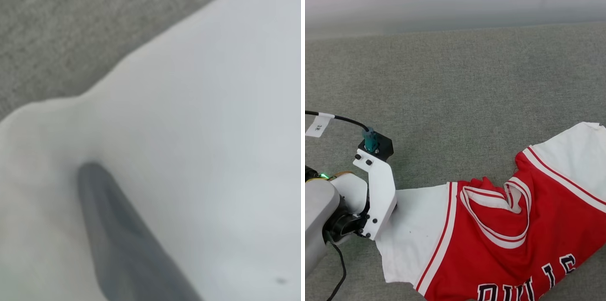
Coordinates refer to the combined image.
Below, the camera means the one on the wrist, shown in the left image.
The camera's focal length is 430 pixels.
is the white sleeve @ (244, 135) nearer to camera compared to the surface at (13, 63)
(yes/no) no
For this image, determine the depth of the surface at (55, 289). Roughly 9.7 cm from the viewpoint.
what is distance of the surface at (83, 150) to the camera I'd estimate 9.0 cm.
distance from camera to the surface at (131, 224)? It's about 8.5 cm away.
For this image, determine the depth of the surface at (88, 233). Roughly 9.1 cm from the viewpoint.
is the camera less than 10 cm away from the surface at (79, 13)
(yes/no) yes
